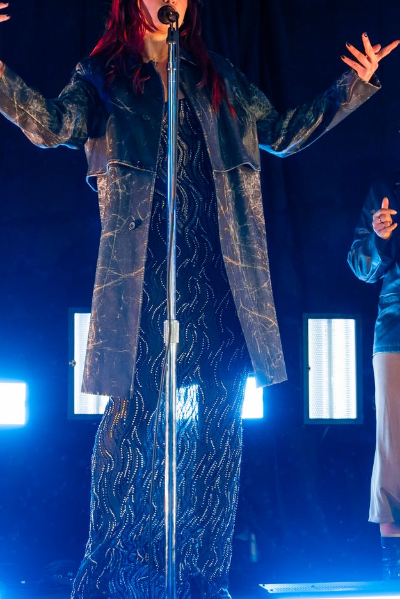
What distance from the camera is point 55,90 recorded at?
4.09 meters

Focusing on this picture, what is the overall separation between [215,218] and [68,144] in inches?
16.9

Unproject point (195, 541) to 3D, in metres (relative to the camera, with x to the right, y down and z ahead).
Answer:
(-0.01, 0.63, 2.43)

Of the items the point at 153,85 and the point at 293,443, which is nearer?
the point at 153,85

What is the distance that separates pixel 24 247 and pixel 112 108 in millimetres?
1706

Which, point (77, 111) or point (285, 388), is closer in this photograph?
point (77, 111)

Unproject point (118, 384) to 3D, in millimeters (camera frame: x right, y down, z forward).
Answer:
(-203, 211, 2330)

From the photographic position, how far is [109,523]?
2372mm

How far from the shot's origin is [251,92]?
258 centimetres

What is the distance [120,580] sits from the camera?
2.37 m

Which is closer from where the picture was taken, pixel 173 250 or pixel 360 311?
pixel 173 250

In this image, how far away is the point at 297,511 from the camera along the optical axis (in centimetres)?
411

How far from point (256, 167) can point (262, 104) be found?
215 millimetres

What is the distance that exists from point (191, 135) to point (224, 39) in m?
1.85

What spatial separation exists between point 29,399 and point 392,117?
6.84ft

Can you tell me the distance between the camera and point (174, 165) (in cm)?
223

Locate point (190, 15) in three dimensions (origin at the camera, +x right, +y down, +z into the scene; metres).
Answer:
(-0.03, -0.76, 2.56)

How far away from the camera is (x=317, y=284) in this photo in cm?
425

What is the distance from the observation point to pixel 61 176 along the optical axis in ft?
13.4

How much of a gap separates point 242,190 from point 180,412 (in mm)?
598

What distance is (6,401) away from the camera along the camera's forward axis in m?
3.86
